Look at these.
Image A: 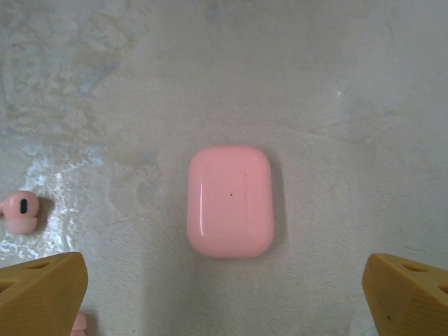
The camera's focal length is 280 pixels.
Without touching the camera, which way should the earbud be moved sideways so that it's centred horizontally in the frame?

right

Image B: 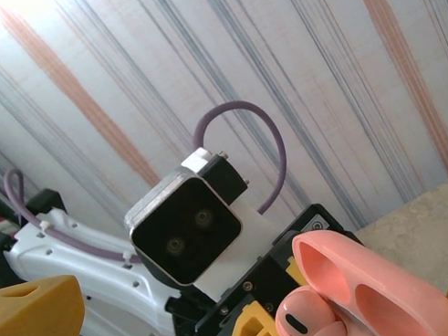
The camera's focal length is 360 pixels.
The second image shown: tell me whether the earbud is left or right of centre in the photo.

right

